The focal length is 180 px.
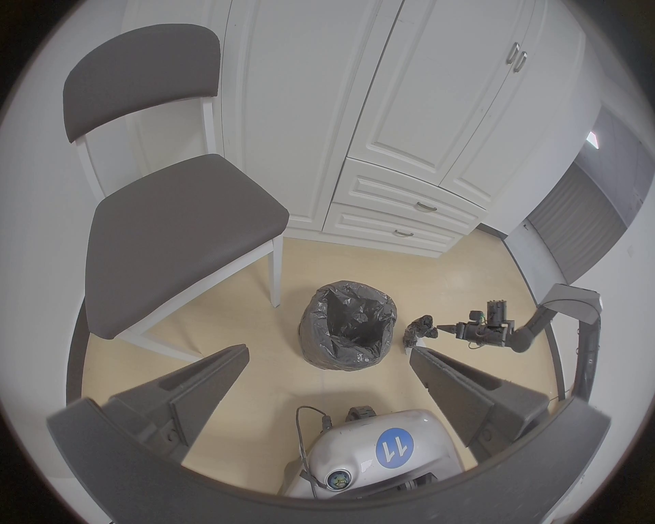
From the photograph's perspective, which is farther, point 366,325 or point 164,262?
point 366,325

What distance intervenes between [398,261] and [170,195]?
1.00m

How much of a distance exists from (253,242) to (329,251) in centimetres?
61.3

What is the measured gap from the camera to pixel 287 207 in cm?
69.1

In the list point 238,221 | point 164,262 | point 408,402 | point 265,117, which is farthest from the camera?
point 408,402

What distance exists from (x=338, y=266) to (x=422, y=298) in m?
0.47

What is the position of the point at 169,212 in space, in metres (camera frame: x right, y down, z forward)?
(-0.287, -0.090, 0.248)

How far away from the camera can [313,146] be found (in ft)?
1.61

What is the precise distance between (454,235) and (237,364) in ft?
3.61

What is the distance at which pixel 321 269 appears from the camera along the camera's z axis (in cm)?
79.4

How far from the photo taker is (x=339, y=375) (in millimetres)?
555

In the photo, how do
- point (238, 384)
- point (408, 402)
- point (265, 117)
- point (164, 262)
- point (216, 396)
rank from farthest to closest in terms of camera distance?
1. point (408, 402)
2. point (238, 384)
3. point (265, 117)
4. point (164, 262)
5. point (216, 396)

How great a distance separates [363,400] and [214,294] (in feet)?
2.22

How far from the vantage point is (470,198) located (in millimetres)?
641

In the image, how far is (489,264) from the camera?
1253 mm

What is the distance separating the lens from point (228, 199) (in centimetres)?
30.1

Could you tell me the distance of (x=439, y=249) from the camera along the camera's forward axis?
960 millimetres

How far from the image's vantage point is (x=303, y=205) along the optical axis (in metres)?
0.69

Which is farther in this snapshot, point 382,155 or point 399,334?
point 399,334

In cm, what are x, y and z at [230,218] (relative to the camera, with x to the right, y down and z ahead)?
(-16.4, -7.4, 27.5)

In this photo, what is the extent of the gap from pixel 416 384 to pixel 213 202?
0.89 meters

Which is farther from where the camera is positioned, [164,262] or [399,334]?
[399,334]

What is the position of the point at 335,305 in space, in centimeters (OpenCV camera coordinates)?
(2.3, 12.1, 47.7)
